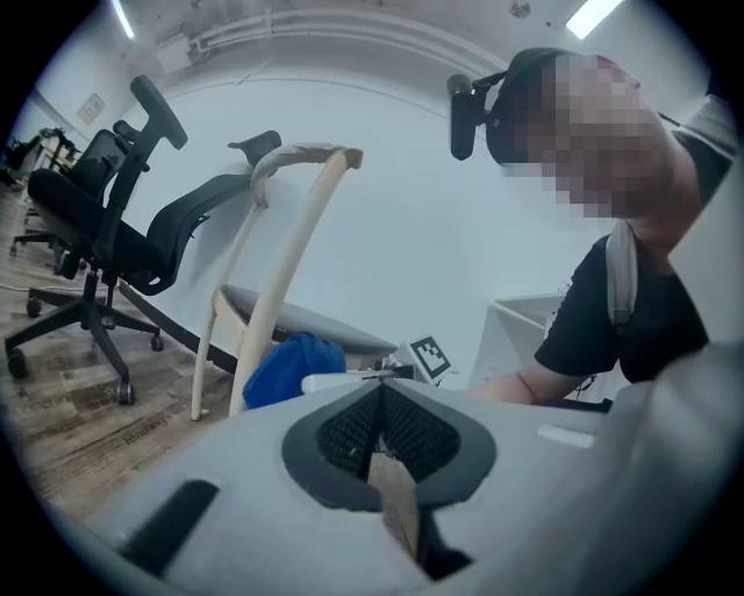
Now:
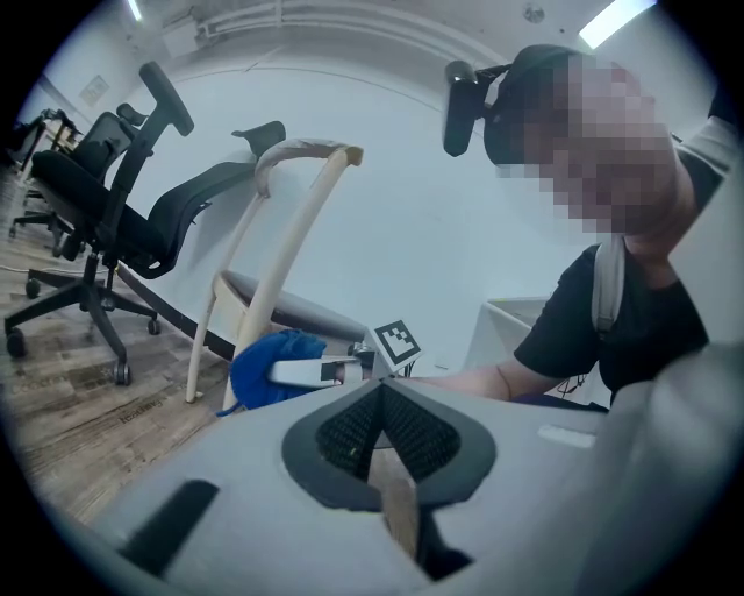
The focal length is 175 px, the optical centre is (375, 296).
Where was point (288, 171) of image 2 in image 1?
[286, 180]
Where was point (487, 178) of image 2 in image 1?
[490, 179]
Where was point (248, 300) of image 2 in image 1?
[246, 317]
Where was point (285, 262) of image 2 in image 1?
[284, 276]
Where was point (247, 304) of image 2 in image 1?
[245, 321]
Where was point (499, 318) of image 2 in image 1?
[508, 318]
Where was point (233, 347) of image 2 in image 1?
[236, 361]
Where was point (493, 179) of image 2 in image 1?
[497, 180]
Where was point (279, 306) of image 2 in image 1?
[281, 322]
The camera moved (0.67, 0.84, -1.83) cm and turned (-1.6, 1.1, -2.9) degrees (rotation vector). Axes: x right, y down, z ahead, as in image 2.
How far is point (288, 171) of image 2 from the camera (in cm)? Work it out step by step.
In image 1: (286, 180)
Lens distortion: too large to triangulate
Depth by eye ≈ 77.7 cm
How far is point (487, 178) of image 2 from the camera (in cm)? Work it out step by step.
In image 1: (490, 179)
Lens distortion: too large to triangulate
Depth by eye ≈ 97.8 cm
